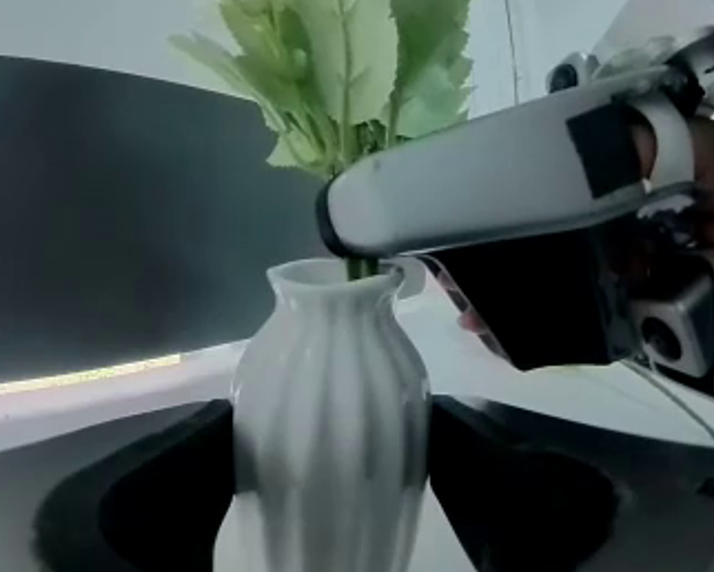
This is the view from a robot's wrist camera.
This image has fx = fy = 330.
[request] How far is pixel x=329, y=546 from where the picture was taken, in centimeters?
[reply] I'd estimate 7.7 cm.
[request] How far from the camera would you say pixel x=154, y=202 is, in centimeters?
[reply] About 22.8 cm.
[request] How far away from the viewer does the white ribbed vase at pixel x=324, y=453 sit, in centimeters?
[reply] The white ribbed vase at pixel x=324, y=453 sits about 7.2 cm away.
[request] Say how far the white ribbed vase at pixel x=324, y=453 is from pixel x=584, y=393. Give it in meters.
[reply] About 0.272 m.
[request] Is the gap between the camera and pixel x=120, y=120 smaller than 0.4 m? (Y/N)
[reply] Y
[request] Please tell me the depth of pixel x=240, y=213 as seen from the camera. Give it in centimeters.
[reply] 28.8 cm.
